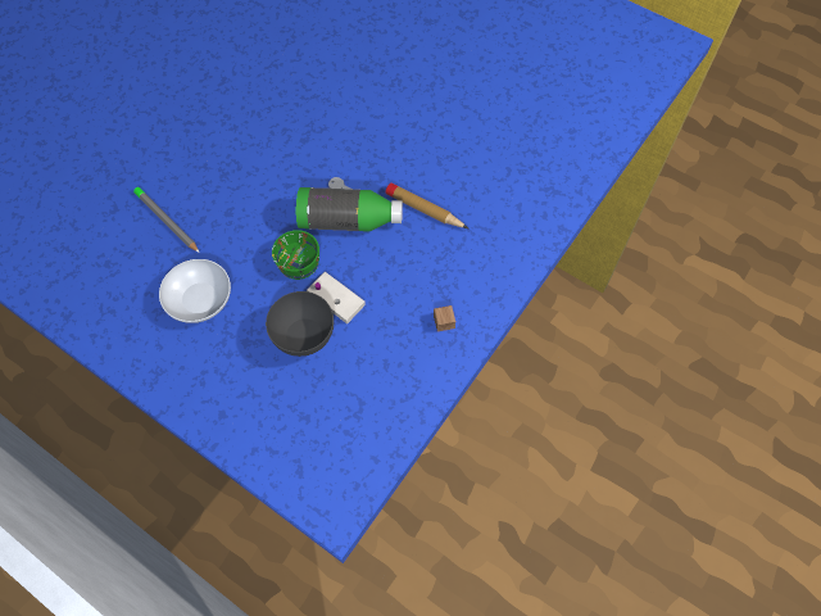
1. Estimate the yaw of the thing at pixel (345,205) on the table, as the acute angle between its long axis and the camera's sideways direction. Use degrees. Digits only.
3
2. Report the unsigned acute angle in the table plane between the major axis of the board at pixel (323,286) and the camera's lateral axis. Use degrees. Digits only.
39
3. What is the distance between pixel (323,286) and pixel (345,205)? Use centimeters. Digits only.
10.9
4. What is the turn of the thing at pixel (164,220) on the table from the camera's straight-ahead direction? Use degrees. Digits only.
43
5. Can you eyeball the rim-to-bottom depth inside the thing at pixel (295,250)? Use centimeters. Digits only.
2.2
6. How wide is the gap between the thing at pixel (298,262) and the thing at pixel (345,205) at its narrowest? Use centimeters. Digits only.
0.9
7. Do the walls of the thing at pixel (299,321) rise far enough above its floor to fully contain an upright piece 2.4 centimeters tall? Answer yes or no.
yes
